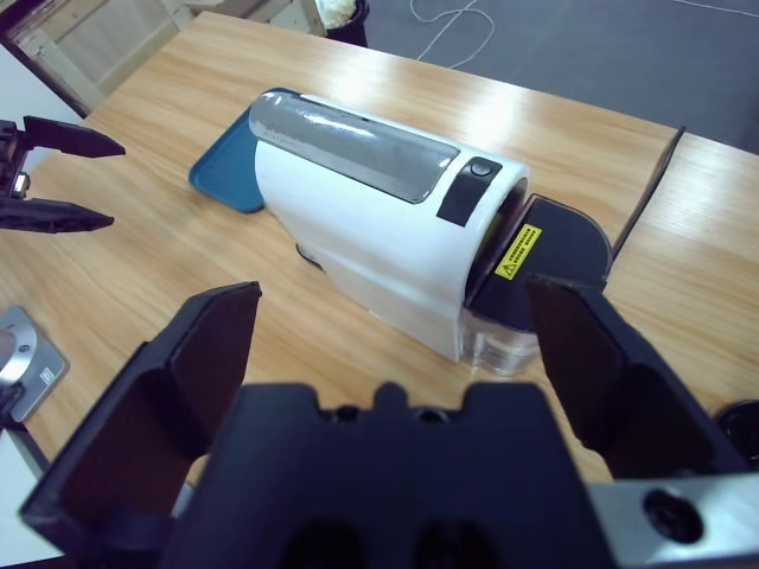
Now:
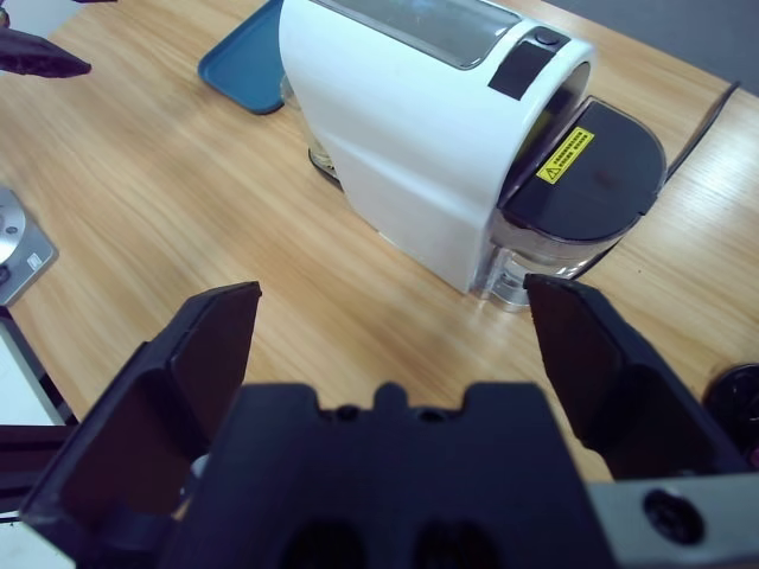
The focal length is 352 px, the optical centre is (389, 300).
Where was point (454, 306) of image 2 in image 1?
[448, 375]
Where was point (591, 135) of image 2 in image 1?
[538, 230]
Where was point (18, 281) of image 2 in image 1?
[32, 396]
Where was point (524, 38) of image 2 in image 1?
[463, 171]
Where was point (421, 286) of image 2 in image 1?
[414, 359]
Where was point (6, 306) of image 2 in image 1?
[22, 422]
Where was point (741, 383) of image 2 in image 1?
[734, 426]
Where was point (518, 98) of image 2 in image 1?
[464, 225]
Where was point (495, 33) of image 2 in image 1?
[439, 164]
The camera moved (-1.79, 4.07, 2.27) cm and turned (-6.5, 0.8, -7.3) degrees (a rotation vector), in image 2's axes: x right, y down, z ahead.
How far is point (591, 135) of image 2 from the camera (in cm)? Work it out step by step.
Match in image 1: (538, 230)
Lens distortion: small
Corrected for the turn = (538, 230) rotated by (6.5, -0.8, 7.3) degrees = (546, 208)
Shift in y = 208 - 135 = 73 px
Pixels from centre = 208 - 300 = -92 px
Depth = (focal length * move down - pixels from centre * move ahead) / shift = (352 * 4.07 - (-92) * 2.27) / 73 = (1432.64 - (-208.84)) / 73 = 1641.48 / 73 = 22.5 cm
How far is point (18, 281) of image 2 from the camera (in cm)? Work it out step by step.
Match in image 1: (32, 396)
Lens distortion: too large to triangulate
Depth: about 44.9 cm
